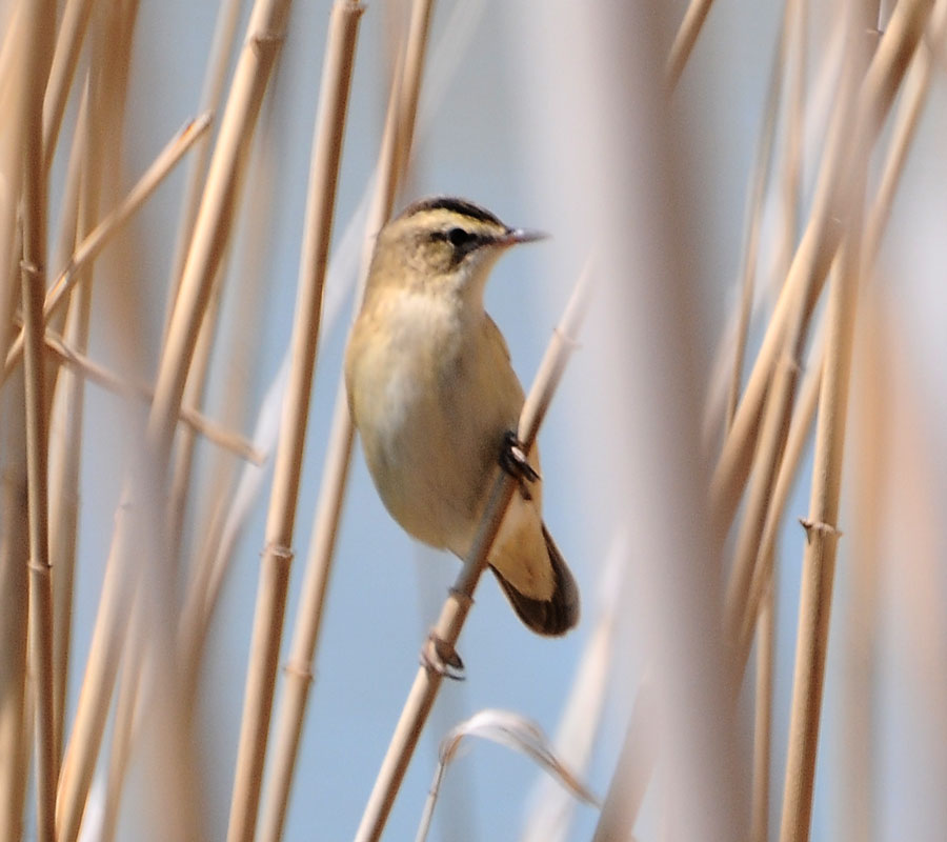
From this vantage point, how far off is the bird located at (452, 401) in cm? Digits only.

42.5

depth from camera for pixel (486, 365)
Use cm. Digits only.

42.7

pixel (642, 14) or pixel (867, 618) nearer to camera

pixel (642, 14)

